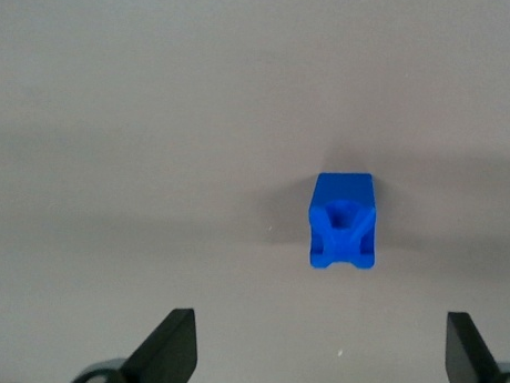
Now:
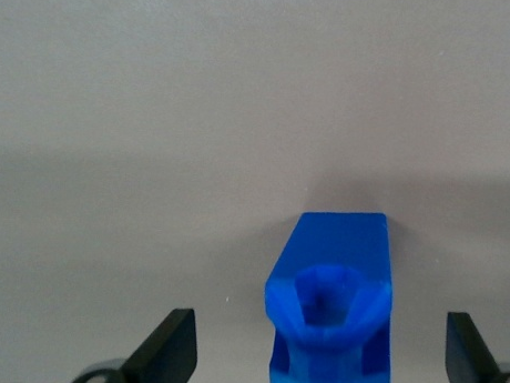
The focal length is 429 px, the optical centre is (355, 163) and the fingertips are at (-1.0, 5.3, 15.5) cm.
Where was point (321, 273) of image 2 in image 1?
[337, 204]
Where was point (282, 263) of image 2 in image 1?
[315, 199]
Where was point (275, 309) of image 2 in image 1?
[315, 220]
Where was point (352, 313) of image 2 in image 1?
[355, 223]
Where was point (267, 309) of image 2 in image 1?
[310, 220]
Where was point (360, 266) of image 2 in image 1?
[359, 200]
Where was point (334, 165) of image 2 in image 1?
[342, 140]
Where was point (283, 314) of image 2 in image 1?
[319, 223]
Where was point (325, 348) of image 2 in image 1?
[342, 239]
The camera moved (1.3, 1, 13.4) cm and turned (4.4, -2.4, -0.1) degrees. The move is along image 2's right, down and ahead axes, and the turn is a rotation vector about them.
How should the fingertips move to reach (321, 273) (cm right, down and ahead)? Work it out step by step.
Match in image 1: (337, 204)
Lens distortion: small
With the camera's turn undone = (337, 204) rotated by (-4.4, 2.4, 0.1) degrees = (355, 237)
Parallax in y = 237 - 273 = -36 px
Pixels from centre = 237 - 163 = 74 px
Depth = (focal length × move down - pixels from centre × move ahead) / parallax = (429 × 1 - 74 × 13.4) / (-36) = (429 - 991.6) / (-36) = -562.6 / (-36) = 15.6 cm
Right of the camera = (x - centre x) × depth / focal length = (321 - 355) × 15.6 / 429 = -1.2 cm
Down from the camera = (y - centre y) × depth / focal length = (273 - 163) × 15.6 / 429 = 4.0 cm
Offset = (right, down, depth) - fingertips = (-1.2, 4.0, 15.6) - (-1.0, 5.3, 15.5) = (-0.2, -1.3, 0.1) cm
Between the fingers? maybe
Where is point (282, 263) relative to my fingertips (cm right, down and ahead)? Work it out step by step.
Match in image 1: (315, 199)
Lens distortion: small
With the camera's turn undone = (315, 199) rotated by (-4.4, 2.4, 0.1) degrees = (333, 232)
Parallax in x = 333 - 282 = 51 px
Pixels from centre = 333 - 355 = -22 px
Depth = (focal length × move right - pixels from centre × move ahead) / parallax = (429 × 1.3 - (-22) × 13.4) / 51 = (557.7 - (-294.8)) / 51 = 852.5 / 51 = 16.7 cm
Right of the camera = (x - centre x) × depth / focal length = (282 - 355) × 16.7 / 429 = -2.8 cm
Down from the camera = (y - centre y) × depth / focal length = (263 - 163) × 16.7 / 429 = 3.9 cm
Offset = (right, down, depth) - fingertips = (-2.8, 3.9, 16.7) - (-1.0, 5.3, 15.5) = (-1.8, -1.4, 1.2) cm
Between the fingers? maybe
